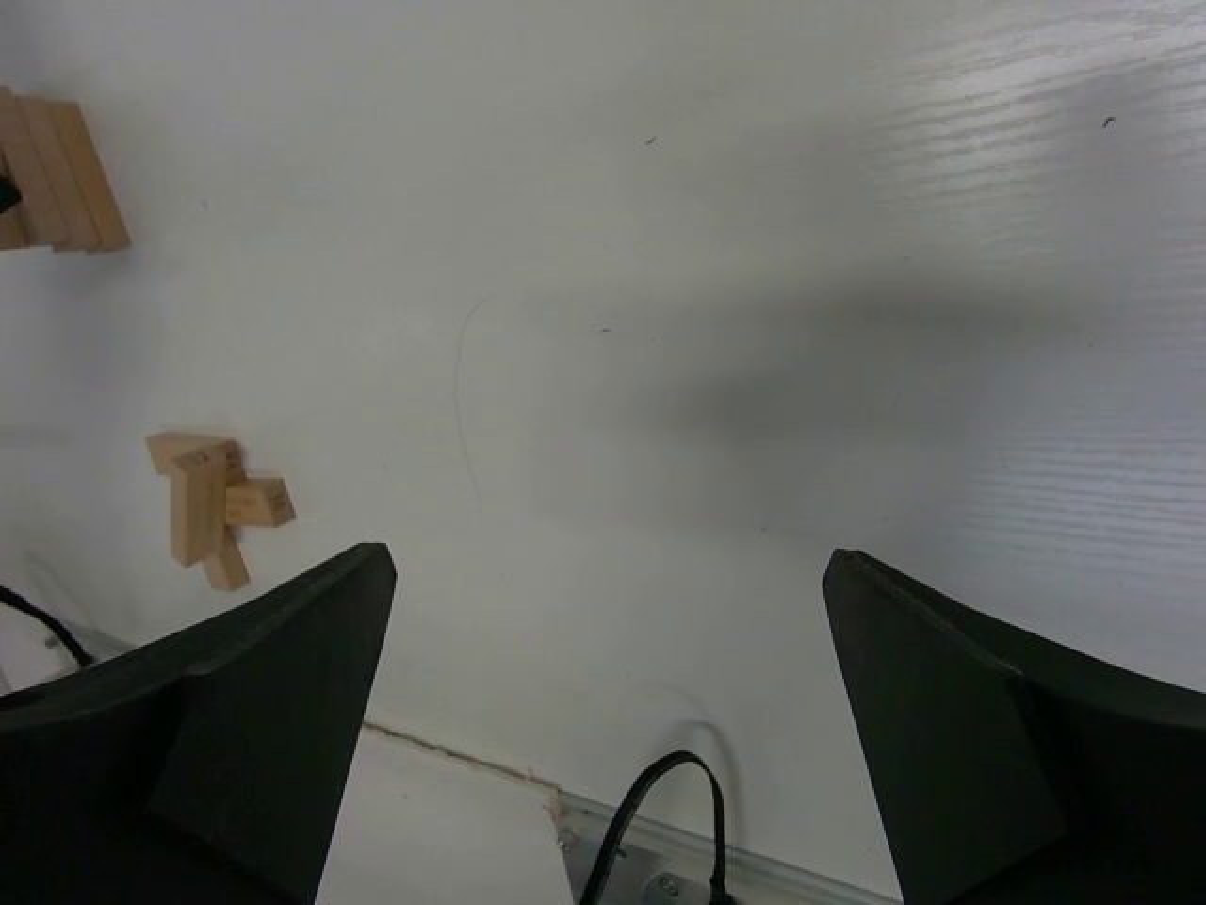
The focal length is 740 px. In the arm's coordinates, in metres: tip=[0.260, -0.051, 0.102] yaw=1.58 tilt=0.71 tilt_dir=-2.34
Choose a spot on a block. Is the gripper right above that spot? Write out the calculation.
Block: at (260, 504)
Where the gripper would land: (795, 410)
Offset right in the picture ≈ -0.293 m
Offset up in the picture ≈ -0.100 m
Picture right, in the arm's axes = (cos(yaw), sin(yaw)) = (cos(1.58), sin(1.58)) = (-0.009, 1.000)
Picture up, in the arm's axes = (-sin(yaw), cos(yaw)) = (-1.000, -0.009)
Move = offset right · picture right + offset up · picture up = -0.293 · (-0.009, 1.000) + (-0.100) · (-1.000, -0.009) = (0.103, -0.292) m
Goal = tip + move = (0.260, -0.051) + (0.103, -0.292) = (0.363, -0.343) m
Distance to move = √(0.103² + (-0.292)²) = 0.310 m
Lined up (within 0.02 m)? 0.310 ≥ 0.02, so no
